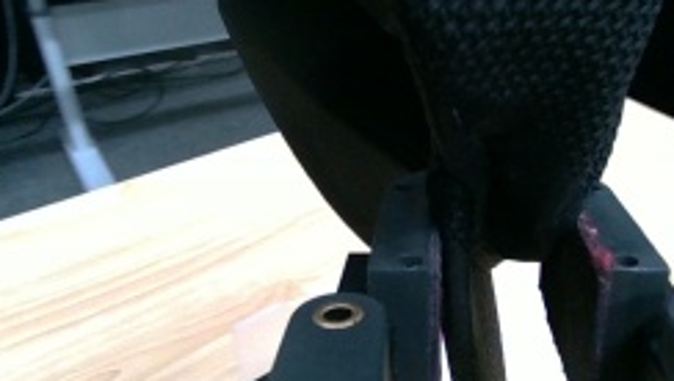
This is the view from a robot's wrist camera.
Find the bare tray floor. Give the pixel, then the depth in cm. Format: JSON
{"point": null, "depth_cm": null}

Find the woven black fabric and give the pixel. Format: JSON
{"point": [512, 34]}

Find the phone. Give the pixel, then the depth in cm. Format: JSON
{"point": null, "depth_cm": null}

